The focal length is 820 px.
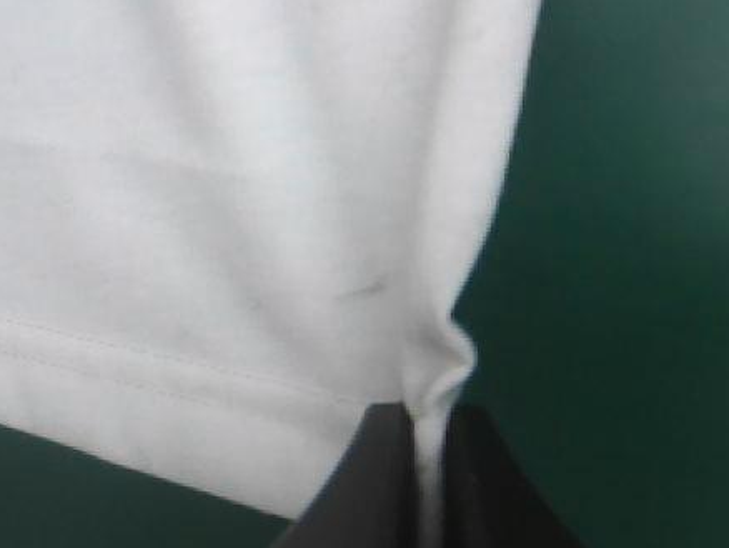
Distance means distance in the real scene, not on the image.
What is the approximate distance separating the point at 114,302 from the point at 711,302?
118 millimetres

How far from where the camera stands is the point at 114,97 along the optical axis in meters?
0.16

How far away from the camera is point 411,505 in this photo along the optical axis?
10.4 cm

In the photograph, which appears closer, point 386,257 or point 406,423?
point 406,423

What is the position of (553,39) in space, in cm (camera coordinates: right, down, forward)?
(3.3, -4.1, 14.2)

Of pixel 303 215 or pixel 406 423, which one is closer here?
pixel 406 423

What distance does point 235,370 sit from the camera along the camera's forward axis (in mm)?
173

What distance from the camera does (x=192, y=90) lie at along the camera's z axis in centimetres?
15.5

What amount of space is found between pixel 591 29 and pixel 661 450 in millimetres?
80

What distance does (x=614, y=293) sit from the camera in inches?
5.94

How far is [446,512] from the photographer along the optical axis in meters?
0.10

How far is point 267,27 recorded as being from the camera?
0.485 ft

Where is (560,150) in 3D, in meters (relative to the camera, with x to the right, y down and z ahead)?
(0.035, -0.022, 0.147)

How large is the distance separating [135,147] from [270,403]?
0.06 metres

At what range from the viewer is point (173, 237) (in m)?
0.17

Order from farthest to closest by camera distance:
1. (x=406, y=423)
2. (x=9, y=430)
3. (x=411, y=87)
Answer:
(x=9, y=430)
(x=411, y=87)
(x=406, y=423)

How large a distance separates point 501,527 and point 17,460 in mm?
144

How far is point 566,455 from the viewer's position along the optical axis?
0.16m

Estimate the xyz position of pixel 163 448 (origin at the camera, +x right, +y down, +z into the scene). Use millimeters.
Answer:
(-43, 37, 181)

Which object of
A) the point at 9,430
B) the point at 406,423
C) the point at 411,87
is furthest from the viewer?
the point at 9,430

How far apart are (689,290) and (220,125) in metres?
0.09

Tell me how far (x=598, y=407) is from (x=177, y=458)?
0.293ft

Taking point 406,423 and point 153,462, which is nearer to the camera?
point 406,423
